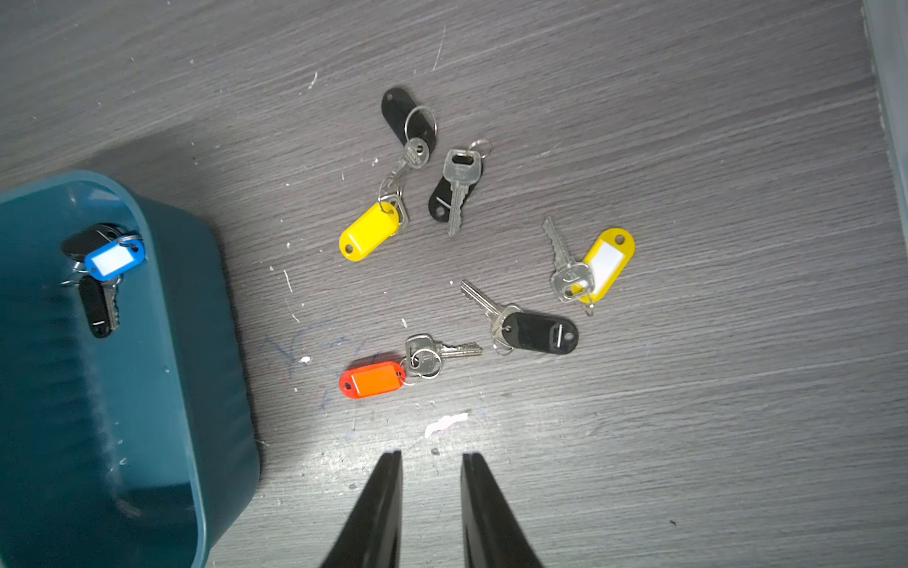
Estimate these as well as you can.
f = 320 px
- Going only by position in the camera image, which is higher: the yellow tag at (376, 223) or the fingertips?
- the yellow tag at (376, 223)
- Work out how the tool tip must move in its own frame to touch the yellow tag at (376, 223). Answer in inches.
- left: 1.8 inches, up: 1.0 inches, forward: 6.0 inches
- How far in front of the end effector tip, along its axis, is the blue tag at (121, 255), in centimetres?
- 15.9 centimetres
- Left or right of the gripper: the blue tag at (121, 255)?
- left
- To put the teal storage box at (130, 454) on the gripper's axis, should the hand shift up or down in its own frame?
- down
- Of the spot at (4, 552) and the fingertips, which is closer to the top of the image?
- the fingertips
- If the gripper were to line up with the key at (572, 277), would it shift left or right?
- right
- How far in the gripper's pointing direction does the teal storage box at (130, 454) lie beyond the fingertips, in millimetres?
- 111 millimetres
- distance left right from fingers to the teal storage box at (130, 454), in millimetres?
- left: 257 millimetres
